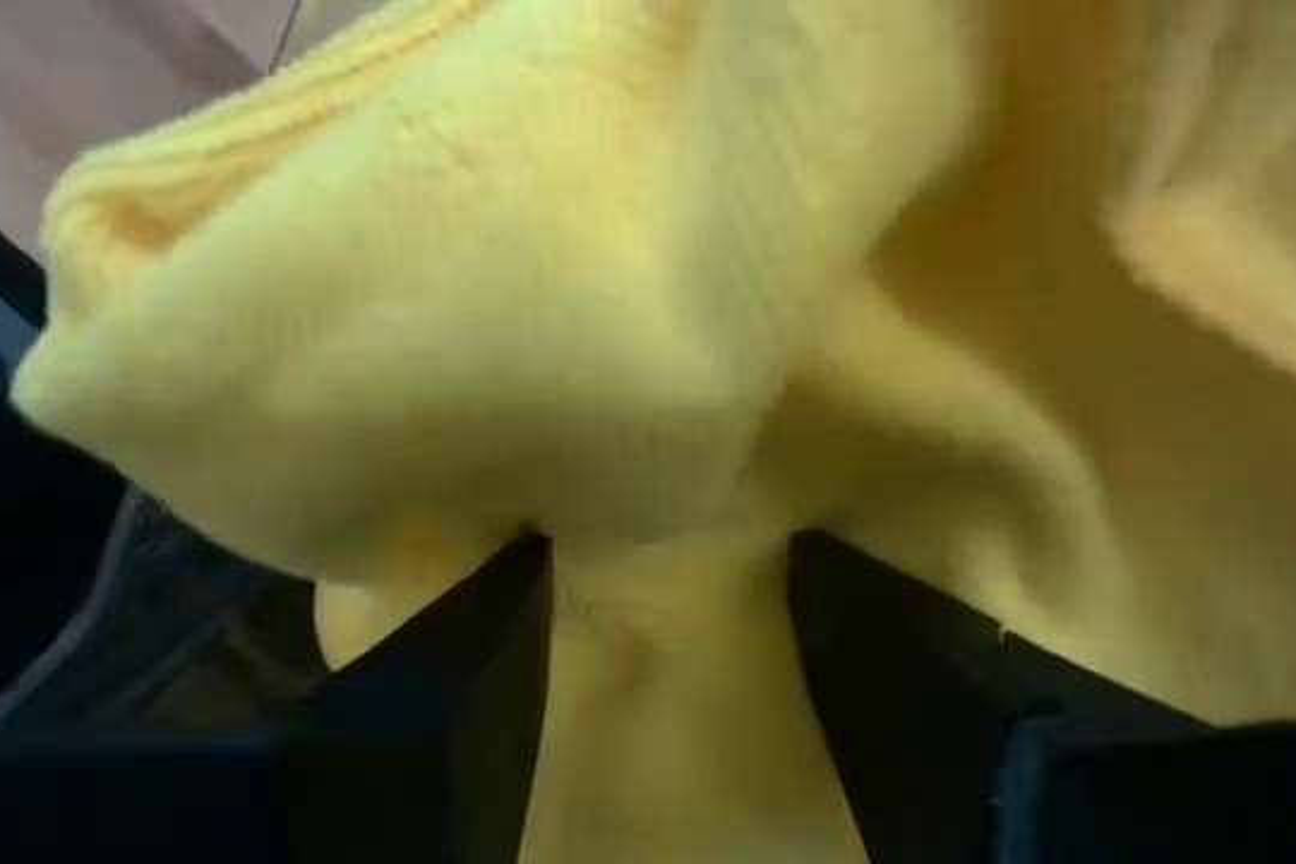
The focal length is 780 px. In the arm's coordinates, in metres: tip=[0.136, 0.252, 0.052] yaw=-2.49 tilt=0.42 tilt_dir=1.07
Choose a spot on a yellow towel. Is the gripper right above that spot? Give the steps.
Yellow towel: at (666, 598)
Where the gripper would land: (686, 565)
Gap right in the image ≈ -0.001 m
Gap up in the image ≈ -0.002 m
Image right, in the arm's axes = (cos(yaw), sin(yaw)) = (cos(-2.49), sin(-2.49)) = (-0.795, -0.606)
Image up, in the arm's axes = (-sin(yaw), cos(yaw)) = (0.606, -0.795)
Move = gap right × image right + gap up × image up = -0.001 × (-0.795, -0.606) + (-0.002) × (0.606, -0.795) = (0.000, 0.002) m
Target = tip + move = (0.136, 0.252) + (0.000, 0.002) = (0.136, 0.254) m
Length of the move = √(0.000² + 0.002²) = 0.002 m
Lined up (within 0.02 m)? 0.002 < 0.02, so yes
